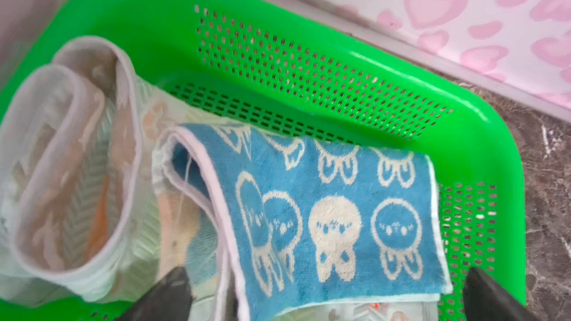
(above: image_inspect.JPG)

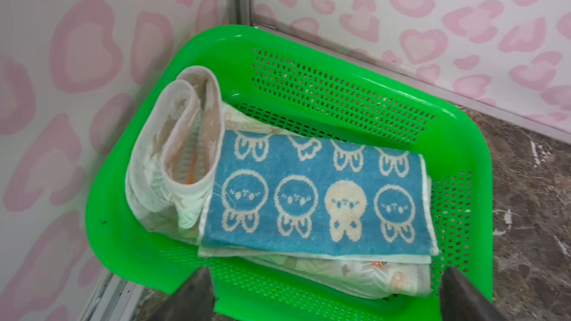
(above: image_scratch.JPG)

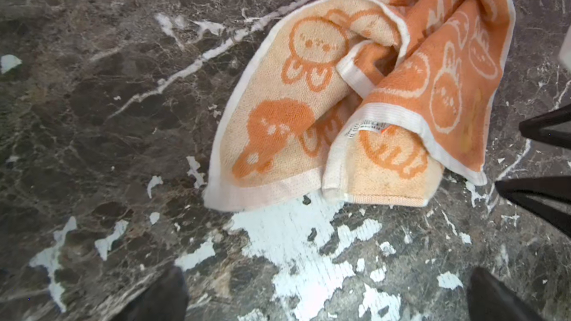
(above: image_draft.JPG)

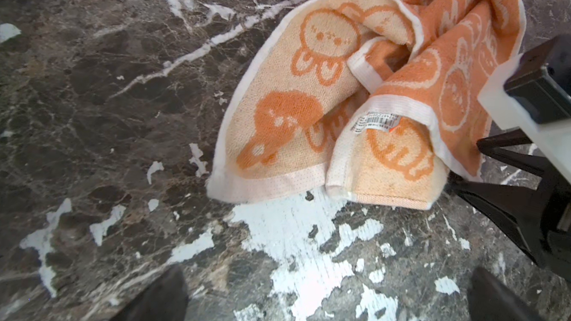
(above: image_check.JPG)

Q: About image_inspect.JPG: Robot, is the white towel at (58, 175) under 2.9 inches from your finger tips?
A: Nope.
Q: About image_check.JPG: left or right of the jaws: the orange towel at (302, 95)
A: left
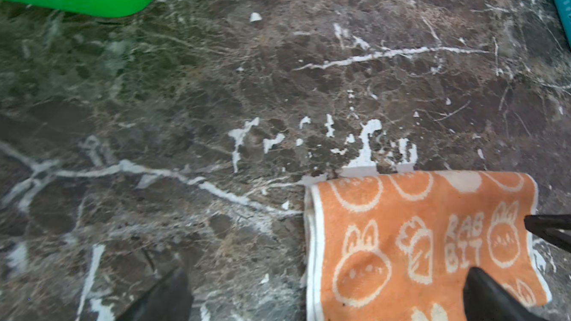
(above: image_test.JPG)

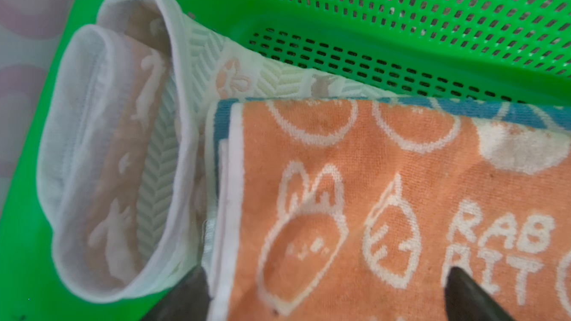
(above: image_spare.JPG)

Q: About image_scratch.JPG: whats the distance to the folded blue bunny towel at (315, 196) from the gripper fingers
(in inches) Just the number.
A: 9.6
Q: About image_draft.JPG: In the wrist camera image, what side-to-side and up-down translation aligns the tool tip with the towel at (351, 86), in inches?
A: 0.9 right, 0.4 up
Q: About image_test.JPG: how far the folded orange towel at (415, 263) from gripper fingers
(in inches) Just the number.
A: 7.4
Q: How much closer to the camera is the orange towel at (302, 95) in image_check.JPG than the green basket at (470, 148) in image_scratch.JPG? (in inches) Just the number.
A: 5.7
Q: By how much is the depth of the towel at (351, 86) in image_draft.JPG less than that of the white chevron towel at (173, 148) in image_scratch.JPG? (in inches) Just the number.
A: 1.9
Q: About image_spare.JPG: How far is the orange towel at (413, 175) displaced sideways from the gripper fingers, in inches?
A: 2.0 right
